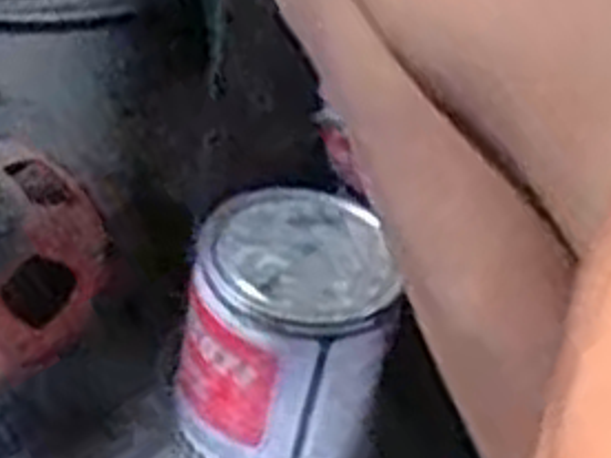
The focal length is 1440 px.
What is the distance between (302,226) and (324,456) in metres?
0.12

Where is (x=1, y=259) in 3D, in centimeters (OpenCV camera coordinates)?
(-15.7, 1.6, 74.1)

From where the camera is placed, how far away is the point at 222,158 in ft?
3.02

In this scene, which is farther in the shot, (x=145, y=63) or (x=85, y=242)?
(x=145, y=63)

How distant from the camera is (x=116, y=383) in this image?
74.3 centimetres

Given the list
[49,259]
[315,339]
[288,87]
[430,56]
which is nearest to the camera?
[430,56]

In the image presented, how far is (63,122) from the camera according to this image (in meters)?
0.96

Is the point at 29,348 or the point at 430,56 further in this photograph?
the point at 29,348

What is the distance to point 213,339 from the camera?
28.09 inches

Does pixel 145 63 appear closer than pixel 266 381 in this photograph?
No

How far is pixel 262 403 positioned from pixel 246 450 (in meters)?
0.03

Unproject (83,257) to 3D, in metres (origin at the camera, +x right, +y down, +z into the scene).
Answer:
(-0.118, 0.015, 0.761)

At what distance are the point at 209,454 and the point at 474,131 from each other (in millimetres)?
310

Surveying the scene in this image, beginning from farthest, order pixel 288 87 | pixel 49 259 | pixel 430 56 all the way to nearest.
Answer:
pixel 288 87
pixel 49 259
pixel 430 56

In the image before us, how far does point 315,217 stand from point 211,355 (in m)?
0.09

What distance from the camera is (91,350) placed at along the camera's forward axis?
2.410 ft

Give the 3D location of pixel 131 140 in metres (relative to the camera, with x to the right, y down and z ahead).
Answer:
(-0.115, -0.058, 0.948)

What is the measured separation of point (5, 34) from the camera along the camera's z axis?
3.330ft

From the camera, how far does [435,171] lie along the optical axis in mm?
495

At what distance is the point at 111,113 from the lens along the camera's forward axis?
0.96 metres

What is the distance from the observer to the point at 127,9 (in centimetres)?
102.8

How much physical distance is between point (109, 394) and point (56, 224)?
0.10 metres
